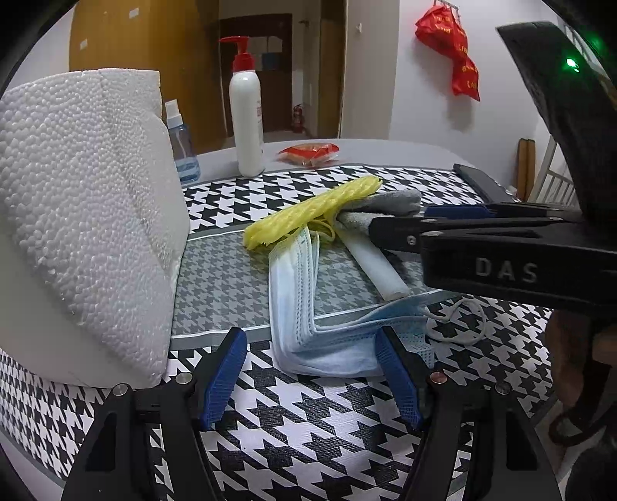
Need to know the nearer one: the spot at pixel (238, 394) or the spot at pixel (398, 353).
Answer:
The spot at pixel (398, 353).
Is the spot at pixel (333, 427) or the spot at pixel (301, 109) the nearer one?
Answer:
The spot at pixel (333, 427).
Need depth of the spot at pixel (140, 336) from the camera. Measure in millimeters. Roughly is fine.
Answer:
~93 mm.
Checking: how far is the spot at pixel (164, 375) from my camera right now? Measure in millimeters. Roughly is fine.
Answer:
~114 mm.
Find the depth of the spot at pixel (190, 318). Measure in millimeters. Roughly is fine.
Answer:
~145 mm.
